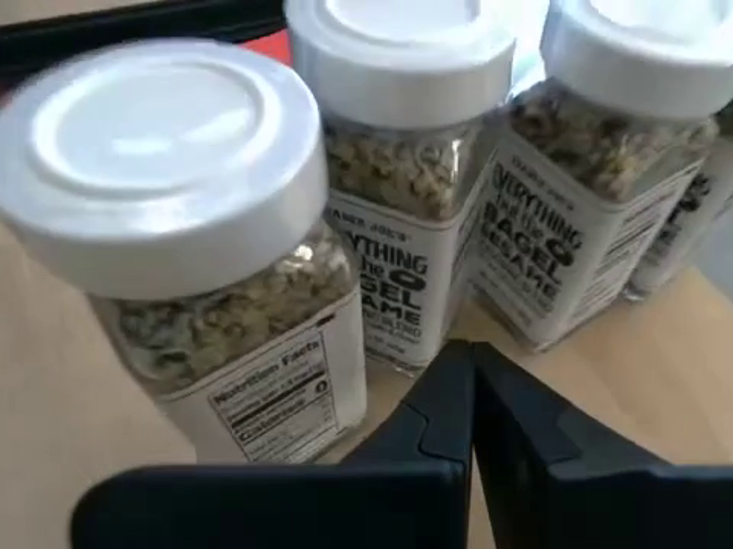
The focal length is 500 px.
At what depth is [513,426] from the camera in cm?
6.6

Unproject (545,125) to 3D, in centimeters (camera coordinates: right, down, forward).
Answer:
(4.1, -3.4, 10.7)

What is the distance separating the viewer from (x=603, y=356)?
0.539 ft

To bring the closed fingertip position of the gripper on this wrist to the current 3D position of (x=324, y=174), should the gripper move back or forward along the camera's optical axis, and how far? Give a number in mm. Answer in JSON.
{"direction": "back", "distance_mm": 31}

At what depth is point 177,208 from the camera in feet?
0.21

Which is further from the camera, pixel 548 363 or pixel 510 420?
pixel 548 363

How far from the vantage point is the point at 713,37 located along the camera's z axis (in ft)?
0.28

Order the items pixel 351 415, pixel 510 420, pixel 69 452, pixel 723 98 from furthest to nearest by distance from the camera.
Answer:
pixel 69 452 > pixel 351 415 > pixel 723 98 > pixel 510 420

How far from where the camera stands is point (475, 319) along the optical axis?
0.565 ft

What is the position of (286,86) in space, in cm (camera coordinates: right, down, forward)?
(-1.2, -2.8, 7.6)

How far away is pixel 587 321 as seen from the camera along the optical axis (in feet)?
0.54

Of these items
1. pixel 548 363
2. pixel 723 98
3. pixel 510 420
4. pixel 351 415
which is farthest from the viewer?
pixel 548 363

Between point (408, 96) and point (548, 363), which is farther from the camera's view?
point (548, 363)

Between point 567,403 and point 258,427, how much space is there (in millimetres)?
68

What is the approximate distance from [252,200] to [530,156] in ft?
0.25

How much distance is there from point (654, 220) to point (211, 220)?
0.11 m

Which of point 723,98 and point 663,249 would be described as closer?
point 723,98

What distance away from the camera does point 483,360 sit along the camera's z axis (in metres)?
0.09

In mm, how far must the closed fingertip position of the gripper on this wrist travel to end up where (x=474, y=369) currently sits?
20

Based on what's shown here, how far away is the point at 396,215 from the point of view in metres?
0.11

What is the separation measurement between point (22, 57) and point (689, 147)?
0.40m

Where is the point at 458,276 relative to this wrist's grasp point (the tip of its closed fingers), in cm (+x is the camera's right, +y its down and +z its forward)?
(0.3, -1.8, 3.2)

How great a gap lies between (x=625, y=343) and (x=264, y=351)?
0.440 feet

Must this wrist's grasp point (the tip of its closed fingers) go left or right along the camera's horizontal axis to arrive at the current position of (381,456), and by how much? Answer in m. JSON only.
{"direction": "left", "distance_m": 0.022}

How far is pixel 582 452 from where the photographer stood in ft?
0.19

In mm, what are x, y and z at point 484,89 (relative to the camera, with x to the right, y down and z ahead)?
(22, -35, 91)

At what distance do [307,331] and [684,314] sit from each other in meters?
0.15
